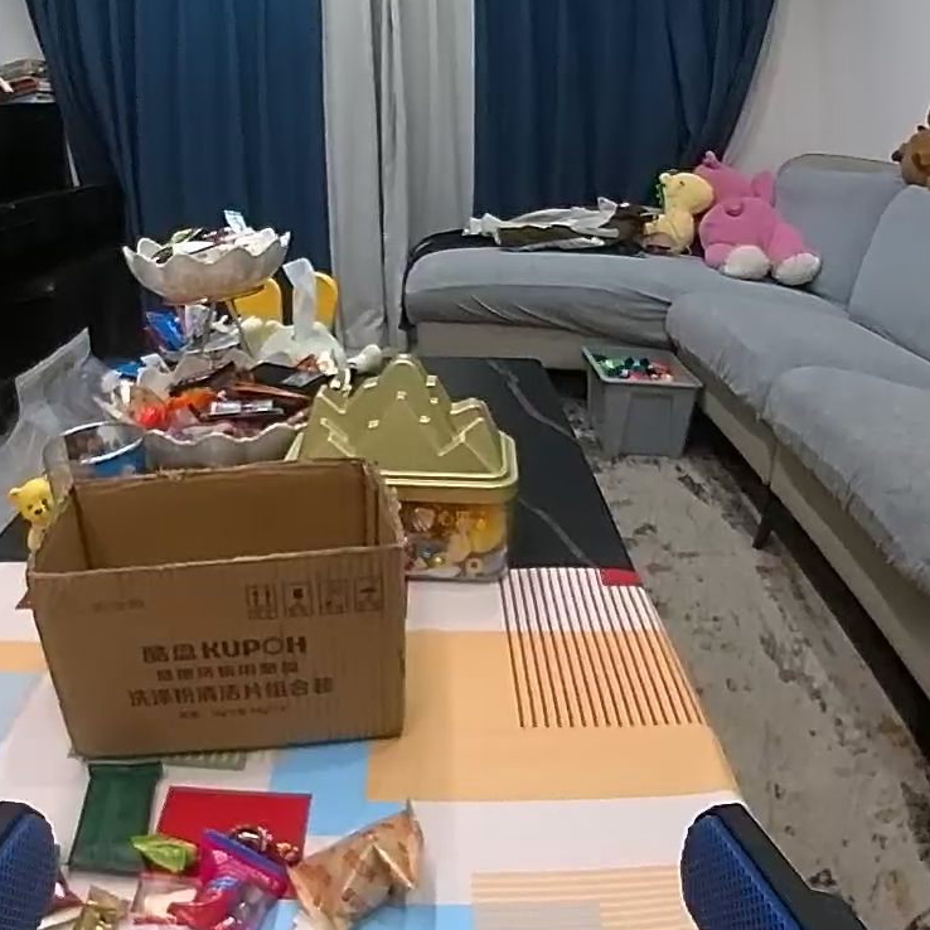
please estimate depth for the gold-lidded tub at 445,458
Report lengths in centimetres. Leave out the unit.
65.6
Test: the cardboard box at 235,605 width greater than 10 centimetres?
Yep.
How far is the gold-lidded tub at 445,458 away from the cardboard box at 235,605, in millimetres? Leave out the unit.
275
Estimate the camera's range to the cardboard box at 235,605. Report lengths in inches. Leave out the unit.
17.9
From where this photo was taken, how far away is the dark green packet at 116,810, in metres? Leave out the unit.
0.466
